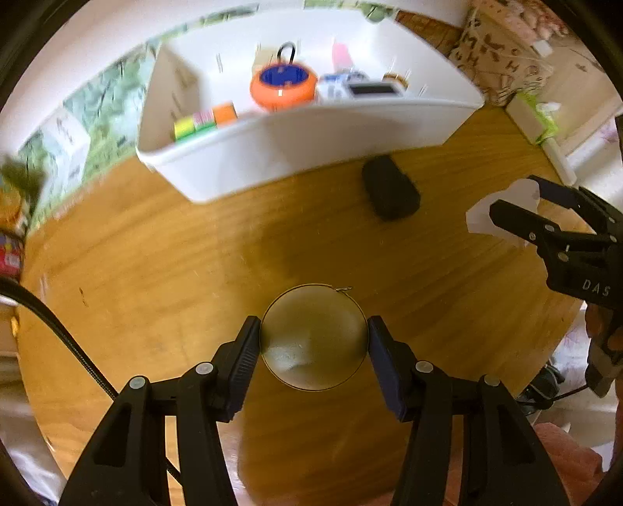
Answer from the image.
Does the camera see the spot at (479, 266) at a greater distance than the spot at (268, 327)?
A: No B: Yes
B

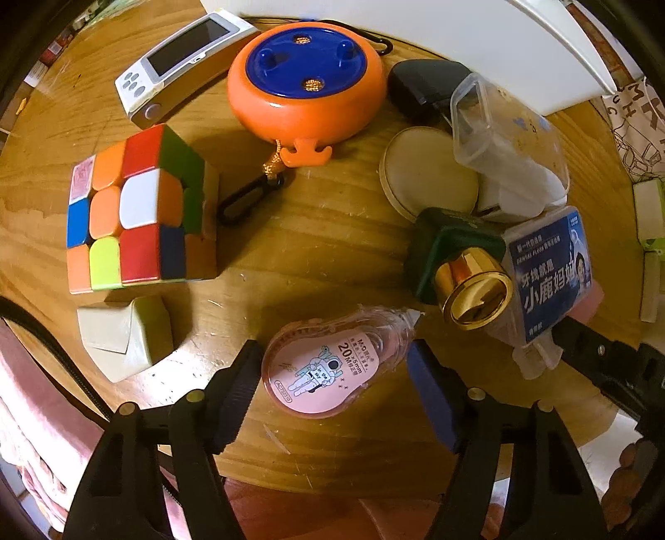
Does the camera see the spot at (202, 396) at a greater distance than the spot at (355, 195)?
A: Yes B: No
B

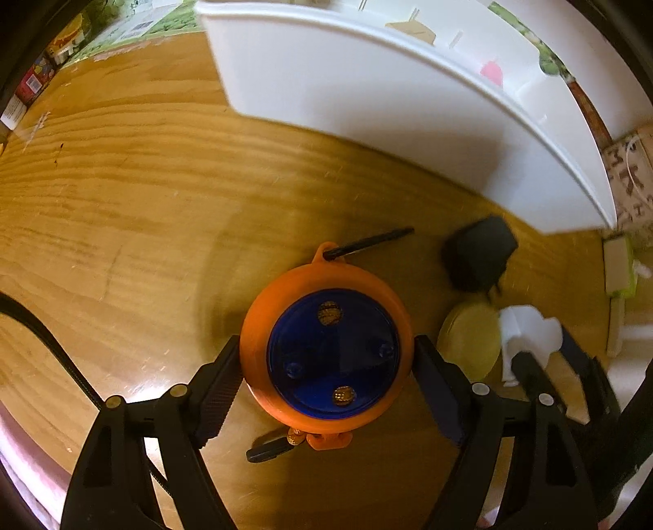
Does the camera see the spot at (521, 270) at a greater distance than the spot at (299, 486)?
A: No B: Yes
B

